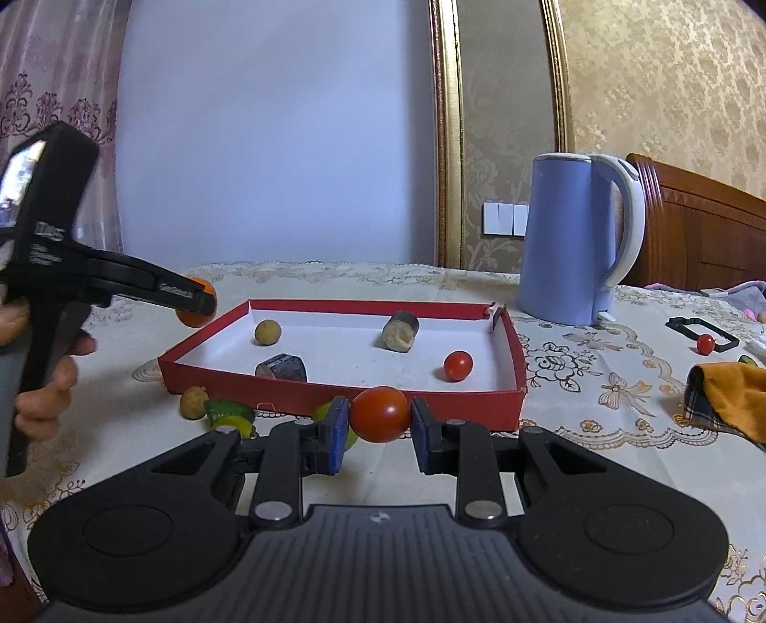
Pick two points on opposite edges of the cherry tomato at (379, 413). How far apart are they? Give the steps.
Physical span ≈ 2.2 cm
Opposite edges: (379, 386), (379, 443)
Span in pixels = 443 - 386 = 57 px
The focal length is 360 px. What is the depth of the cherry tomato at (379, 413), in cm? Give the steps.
Distance from the camera = focal length · physical span / span in pixels = 360 · 2.2 / 57 = 13.9 cm
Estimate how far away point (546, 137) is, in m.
0.871
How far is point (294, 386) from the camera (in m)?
0.259
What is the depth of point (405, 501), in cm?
19.0
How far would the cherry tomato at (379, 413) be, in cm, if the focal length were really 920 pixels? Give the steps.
Distance from the camera = focal length · physical span / span in pixels = 920 · 2.2 / 57 = 35.5 cm
